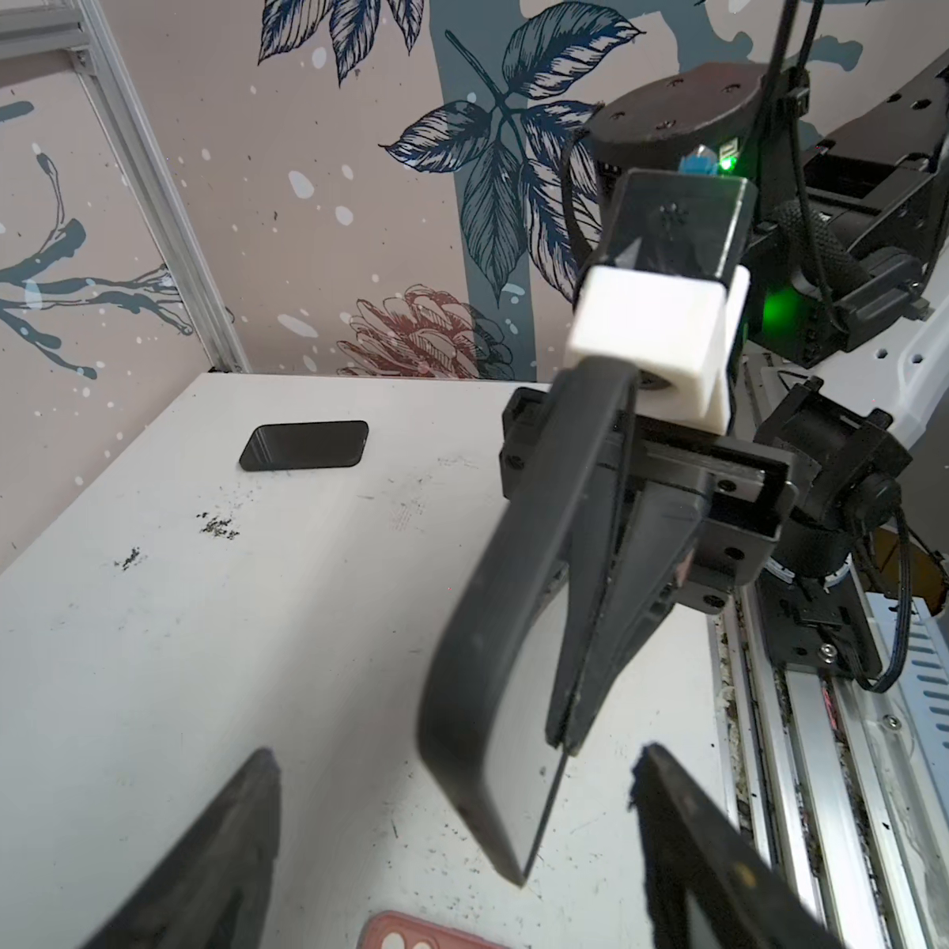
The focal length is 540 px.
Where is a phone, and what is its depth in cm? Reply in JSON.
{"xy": [292, 446], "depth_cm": 65.3}
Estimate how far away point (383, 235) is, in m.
0.688
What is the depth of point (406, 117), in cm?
59.2
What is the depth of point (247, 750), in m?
0.402
